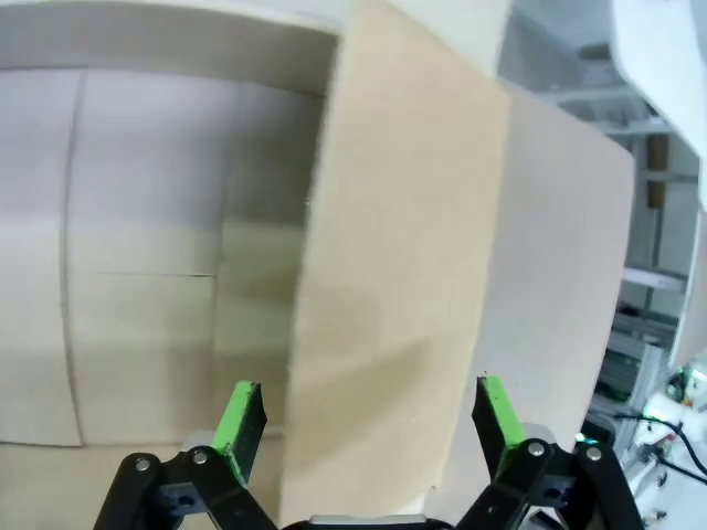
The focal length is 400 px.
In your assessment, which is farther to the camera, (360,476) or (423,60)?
(360,476)

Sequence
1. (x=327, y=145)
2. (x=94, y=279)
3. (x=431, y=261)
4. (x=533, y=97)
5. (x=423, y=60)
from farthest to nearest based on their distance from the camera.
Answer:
(x=533, y=97)
(x=94, y=279)
(x=431, y=261)
(x=423, y=60)
(x=327, y=145)

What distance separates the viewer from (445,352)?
18.8 centimetres

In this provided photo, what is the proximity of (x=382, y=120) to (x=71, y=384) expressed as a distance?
0.24 metres

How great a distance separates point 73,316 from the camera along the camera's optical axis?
0.20 metres

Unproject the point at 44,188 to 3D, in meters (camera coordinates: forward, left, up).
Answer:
(0.179, 0.180, 0.051)

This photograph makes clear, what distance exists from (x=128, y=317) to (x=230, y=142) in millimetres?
124

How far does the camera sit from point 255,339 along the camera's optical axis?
25.8 centimetres

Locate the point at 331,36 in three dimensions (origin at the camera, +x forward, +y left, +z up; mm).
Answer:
(149, 9, 101)

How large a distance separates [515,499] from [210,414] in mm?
228

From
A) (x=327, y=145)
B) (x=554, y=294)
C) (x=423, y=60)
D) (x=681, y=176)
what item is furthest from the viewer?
(x=681, y=176)

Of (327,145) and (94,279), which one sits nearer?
(327,145)

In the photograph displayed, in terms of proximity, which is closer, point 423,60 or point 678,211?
point 423,60

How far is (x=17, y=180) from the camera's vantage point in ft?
0.55

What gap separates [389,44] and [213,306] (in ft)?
0.61

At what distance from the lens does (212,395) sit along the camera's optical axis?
25.1 centimetres

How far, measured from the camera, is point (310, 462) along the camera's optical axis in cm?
13.8

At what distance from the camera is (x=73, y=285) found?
0.647 ft

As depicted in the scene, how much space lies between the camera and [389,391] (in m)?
0.16

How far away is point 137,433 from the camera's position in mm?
229

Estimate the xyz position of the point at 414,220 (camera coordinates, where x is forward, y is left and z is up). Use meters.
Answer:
(0.149, -0.023, 0.021)

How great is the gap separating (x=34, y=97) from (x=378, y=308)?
0.743 feet

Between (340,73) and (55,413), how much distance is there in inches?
10.30
